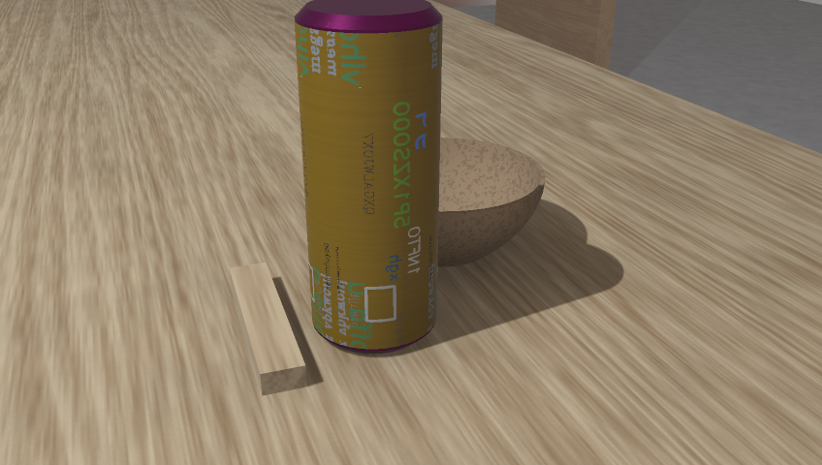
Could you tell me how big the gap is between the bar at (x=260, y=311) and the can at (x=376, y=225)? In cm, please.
1.1
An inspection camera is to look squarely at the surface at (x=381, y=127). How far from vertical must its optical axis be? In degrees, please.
90
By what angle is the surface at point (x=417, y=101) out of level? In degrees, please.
90
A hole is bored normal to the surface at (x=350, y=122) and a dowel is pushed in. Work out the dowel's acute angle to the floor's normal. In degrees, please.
90
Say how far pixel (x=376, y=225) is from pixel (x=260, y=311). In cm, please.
7.3
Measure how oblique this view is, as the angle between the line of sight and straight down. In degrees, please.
64
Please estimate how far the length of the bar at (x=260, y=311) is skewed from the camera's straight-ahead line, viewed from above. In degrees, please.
19
